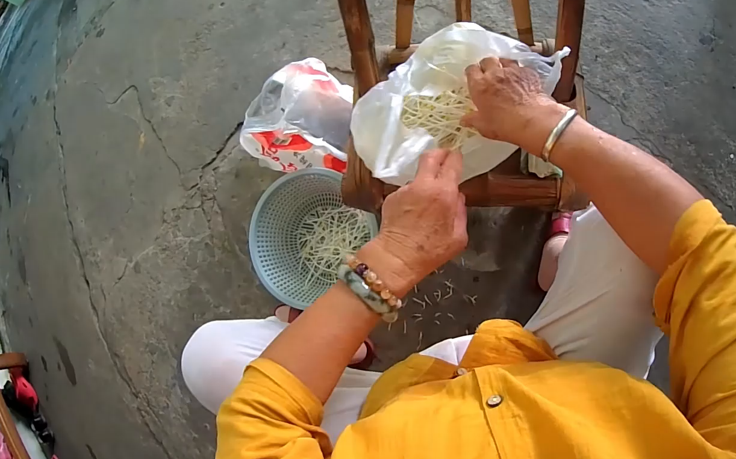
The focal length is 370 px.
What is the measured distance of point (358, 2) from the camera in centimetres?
40.2

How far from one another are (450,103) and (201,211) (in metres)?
0.741

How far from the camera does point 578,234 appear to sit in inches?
14.74

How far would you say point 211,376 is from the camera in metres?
0.389

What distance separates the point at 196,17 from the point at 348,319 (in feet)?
3.842

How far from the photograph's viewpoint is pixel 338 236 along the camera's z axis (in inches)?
31.67

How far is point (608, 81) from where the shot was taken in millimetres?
661

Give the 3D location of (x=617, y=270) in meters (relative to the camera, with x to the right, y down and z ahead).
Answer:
(0.244, 0.043, 0.305)

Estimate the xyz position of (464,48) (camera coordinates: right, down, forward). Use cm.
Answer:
(11.4, -22.3, 40.5)

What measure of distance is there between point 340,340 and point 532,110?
0.281 m

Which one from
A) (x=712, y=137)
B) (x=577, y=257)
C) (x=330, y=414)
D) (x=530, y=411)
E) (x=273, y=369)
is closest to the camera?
(x=530, y=411)

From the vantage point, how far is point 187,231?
0.935m

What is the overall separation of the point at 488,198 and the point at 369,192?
16.8cm

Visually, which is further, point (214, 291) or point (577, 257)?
point (214, 291)

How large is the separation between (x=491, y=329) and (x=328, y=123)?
0.528 m

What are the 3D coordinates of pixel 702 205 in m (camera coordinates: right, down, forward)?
(0.256, -0.017, 0.198)

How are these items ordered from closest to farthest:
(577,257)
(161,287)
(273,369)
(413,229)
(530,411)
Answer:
(530,411) < (273,369) < (413,229) < (577,257) < (161,287)

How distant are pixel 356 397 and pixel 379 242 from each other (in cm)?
24.9

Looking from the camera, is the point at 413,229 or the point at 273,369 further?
the point at 413,229

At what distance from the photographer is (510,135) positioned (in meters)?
0.344

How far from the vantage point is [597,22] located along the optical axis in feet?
2.176

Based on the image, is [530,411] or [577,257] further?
[577,257]

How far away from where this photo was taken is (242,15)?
0.933m
